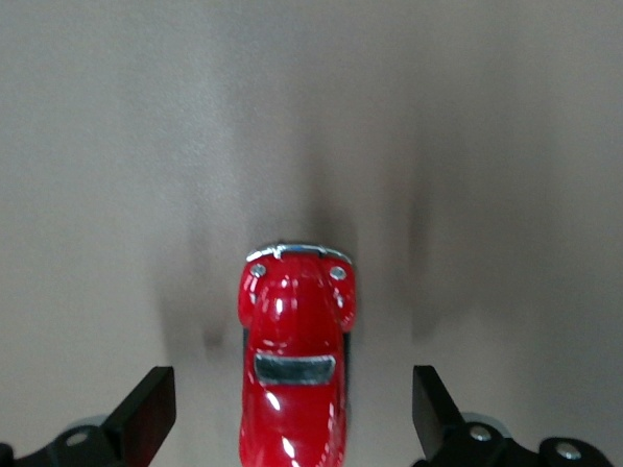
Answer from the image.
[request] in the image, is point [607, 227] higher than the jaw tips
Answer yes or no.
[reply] Yes
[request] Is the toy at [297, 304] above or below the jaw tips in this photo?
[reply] Above
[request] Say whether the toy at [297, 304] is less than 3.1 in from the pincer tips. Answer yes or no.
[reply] Yes
